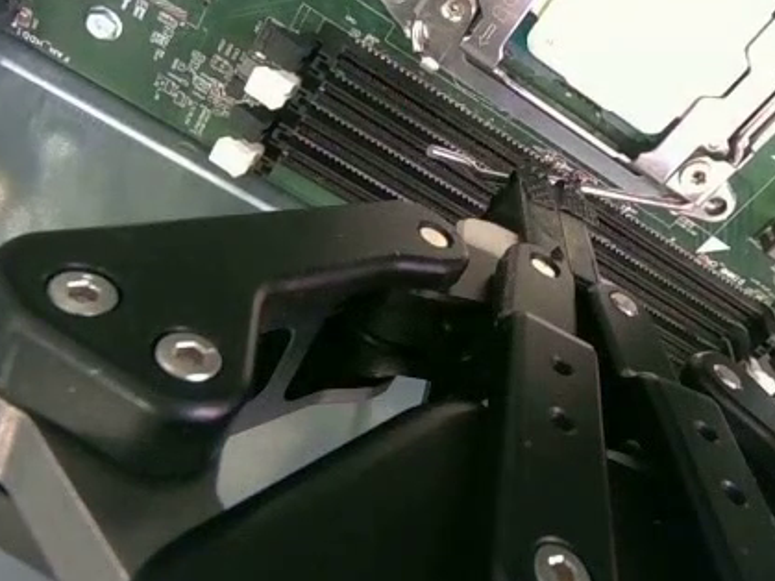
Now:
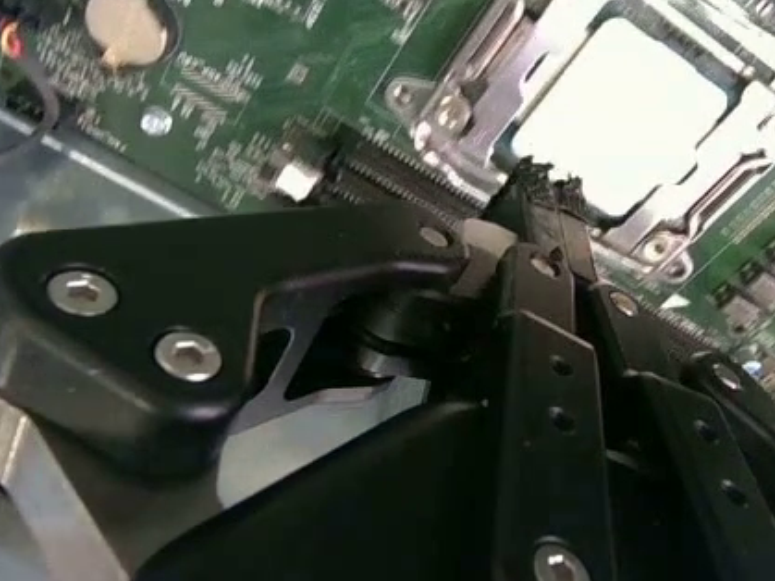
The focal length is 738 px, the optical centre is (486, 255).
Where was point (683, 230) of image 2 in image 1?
[726, 155]
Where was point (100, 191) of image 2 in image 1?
[38, 106]
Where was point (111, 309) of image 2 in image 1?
on the gripper
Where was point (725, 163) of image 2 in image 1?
out of view
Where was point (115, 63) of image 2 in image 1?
out of view
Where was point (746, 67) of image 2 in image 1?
out of view
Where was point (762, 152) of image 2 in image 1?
out of view
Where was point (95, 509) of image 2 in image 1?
on the gripper
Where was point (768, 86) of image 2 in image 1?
out of view
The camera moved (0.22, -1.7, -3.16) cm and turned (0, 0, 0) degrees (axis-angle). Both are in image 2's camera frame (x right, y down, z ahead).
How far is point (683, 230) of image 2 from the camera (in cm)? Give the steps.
Same point in image 1: (726, 155)
Lens distortion: small
Without the rotation = (726, 155) rotated by (0, 0, 0) degrees = (726, 155)
Disparity in y = 155 - 230 = -75 px
Pixels from centre = 155 - 255 = -100 px
Depth = (focal length * move down - pixels from centre * move ahead) / disparity = (738 * (-1.7) - (-100) * (-3.16)) / (-75) = (-1254.6 - 316) / (-75) = -1570.6 / (-75) = 20.9 cm
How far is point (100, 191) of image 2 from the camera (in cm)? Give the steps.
Same point in image 1: (38, 106)
Lens distortion: small
Without the rotation = (38, 106) rotated by (0, 0, 0) degrees = (38, 106)
Disparity in y = 106 - 191 = -85 px
Pixels from centre = 106 - 255 = -149 px
Depth = (focal length * move down - pixels from centre * move ahead) / disparity = (738 * (-1.7) - (-149) * (-3.16)) / (-85) = (-1254.6 - 470.84) / (-85) = -1725.44 / (-85) = 20.3 cm
